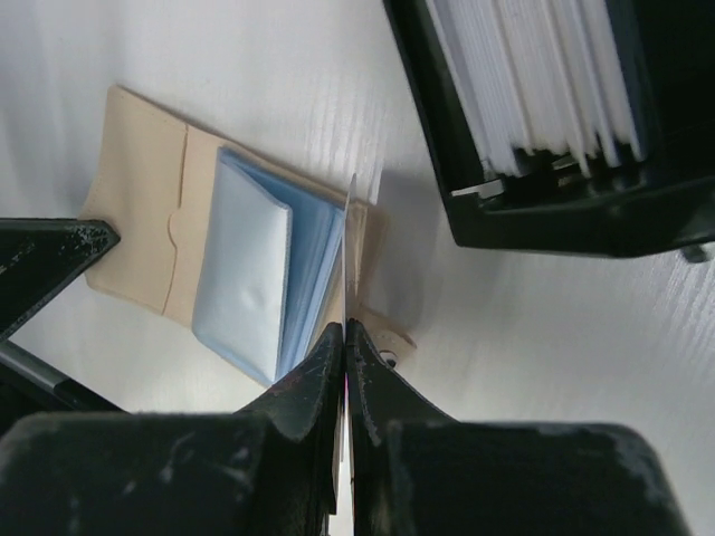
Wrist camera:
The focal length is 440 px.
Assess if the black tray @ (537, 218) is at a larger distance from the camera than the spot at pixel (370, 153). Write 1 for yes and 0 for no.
0
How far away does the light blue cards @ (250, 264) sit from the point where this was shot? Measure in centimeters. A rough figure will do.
about 20 cm
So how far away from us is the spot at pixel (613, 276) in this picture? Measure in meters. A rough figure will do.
about 0.13 m
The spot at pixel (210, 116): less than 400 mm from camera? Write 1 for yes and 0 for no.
1
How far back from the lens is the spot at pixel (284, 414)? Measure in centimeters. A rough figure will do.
about 7 cm
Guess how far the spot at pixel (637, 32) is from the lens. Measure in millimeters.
about 78 mm
